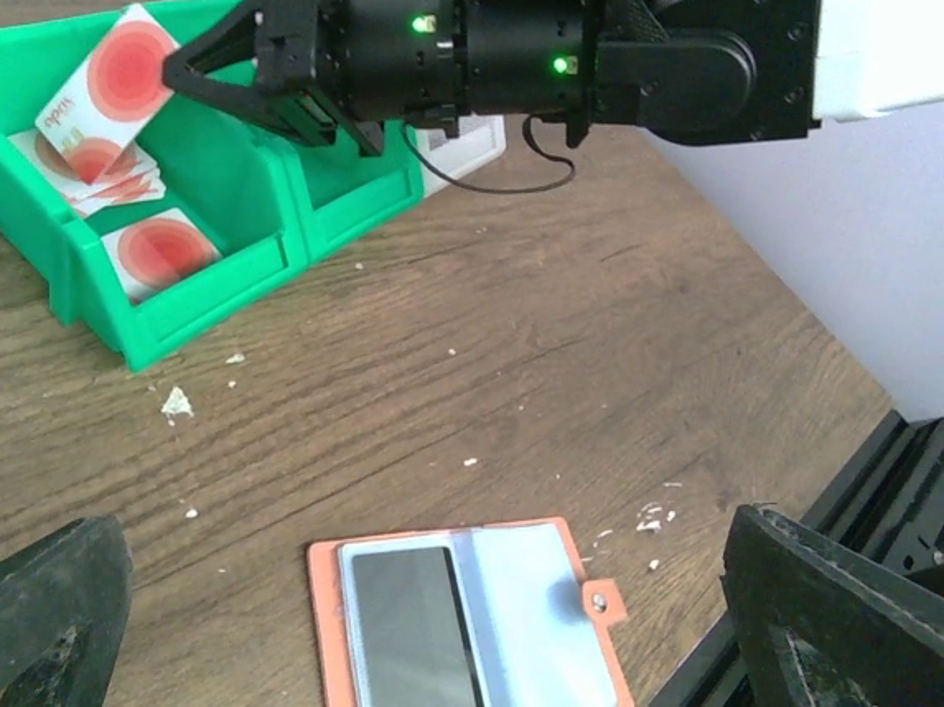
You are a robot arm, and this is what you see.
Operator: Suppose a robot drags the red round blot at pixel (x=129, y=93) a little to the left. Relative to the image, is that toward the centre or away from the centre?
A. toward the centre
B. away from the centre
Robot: B.
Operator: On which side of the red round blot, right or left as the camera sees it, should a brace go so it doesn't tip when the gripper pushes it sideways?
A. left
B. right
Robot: A.
